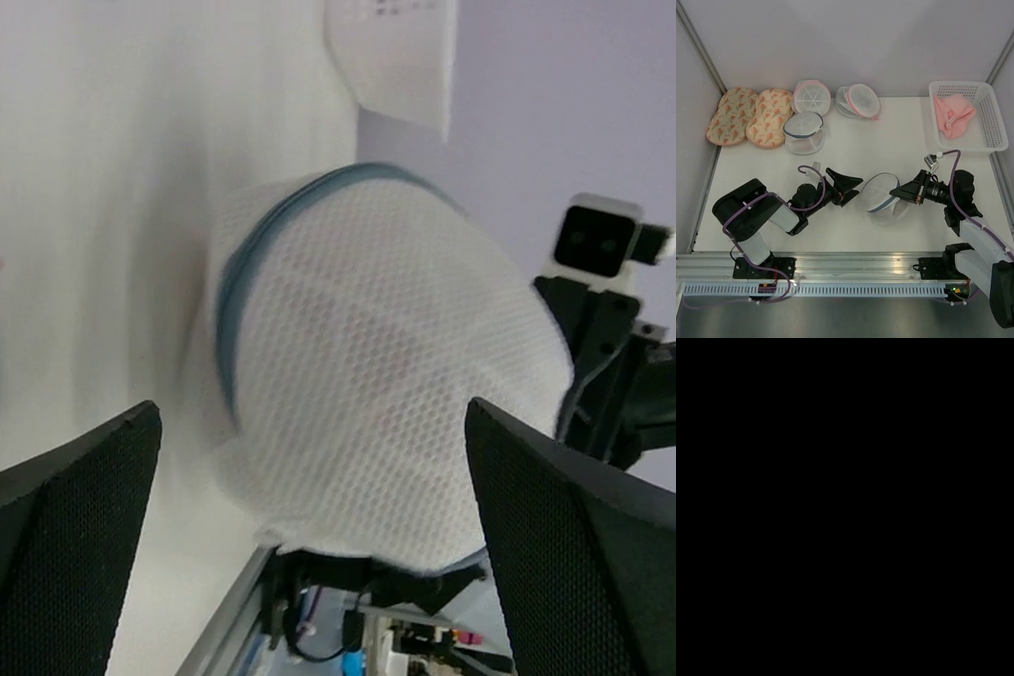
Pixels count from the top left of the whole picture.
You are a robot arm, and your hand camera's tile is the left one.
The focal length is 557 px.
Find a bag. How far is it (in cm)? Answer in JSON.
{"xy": [389, 382], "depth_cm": 18.3}
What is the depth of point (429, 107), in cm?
50.8
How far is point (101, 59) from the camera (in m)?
0.179
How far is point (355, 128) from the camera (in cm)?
65.2
